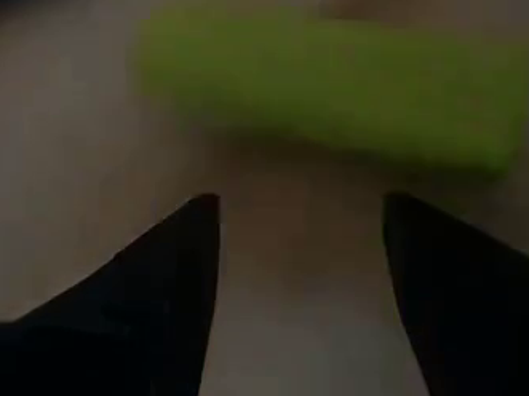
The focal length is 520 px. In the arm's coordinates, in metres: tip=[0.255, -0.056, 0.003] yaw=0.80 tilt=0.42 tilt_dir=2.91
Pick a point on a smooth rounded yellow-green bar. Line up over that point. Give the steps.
Smooth rounded yellow-green bar: at (341, 85)
Going straight down, the gripper lands at: (310, 215)
Error right in the picture ≈ 0.007 m
Error up in the picture ≈ 0.028 m
Picture right, in the arm's axes = (cos(yaw), sin(yaw)) = (cos(0.80), sin(0.80)) = (0.697, 0.717)
Picture up, in the arm's axes = (-sin(yaw), cos(yaw)) = (-0.717, 0.697)
Move = error right × picture right + error up × picture up = 0.007 × (0.697, 0.717) + 0.028 × (-0.717, 0.697) = (-0.015, 0.025) m
Target = tip + move = (0.255, -0.056) + (-0.015, 0.025) = (0.240, -0.031) m
Distance to move = √((-0.015)² + 0.025²) = 0.029 m
Lined up before moving (within 0.02 m)? 0.029 ≥ 0.02, so no
